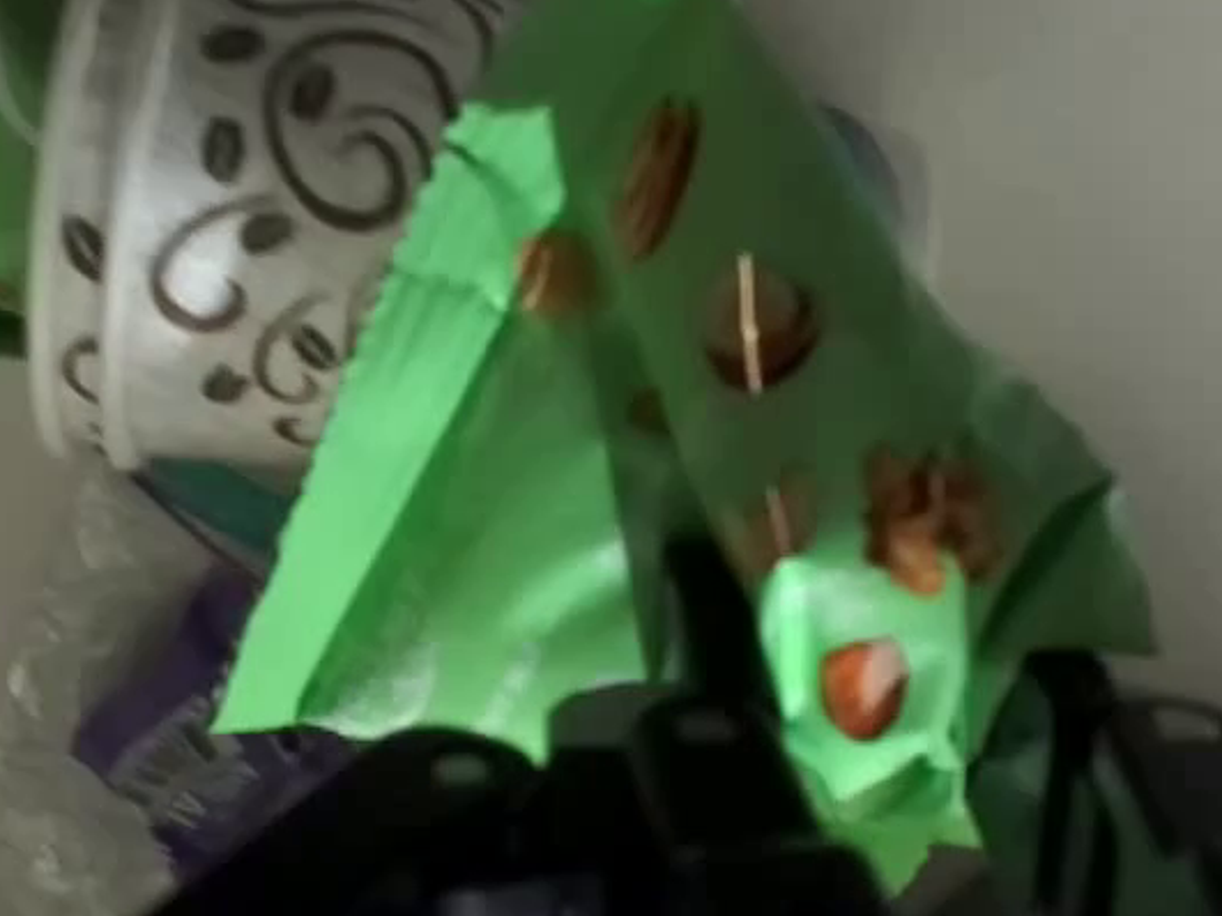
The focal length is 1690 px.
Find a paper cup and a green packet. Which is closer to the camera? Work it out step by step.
Paper cup: at (311, 58), depth ≈ 22.6 cm
Green packet: at (661, 357), depth ≈ 16.1 cm
Depths: 16.1 < 22.6
Closer: green packet
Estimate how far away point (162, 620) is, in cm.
34.1
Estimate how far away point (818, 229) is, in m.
0.162
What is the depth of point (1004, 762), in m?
0.147
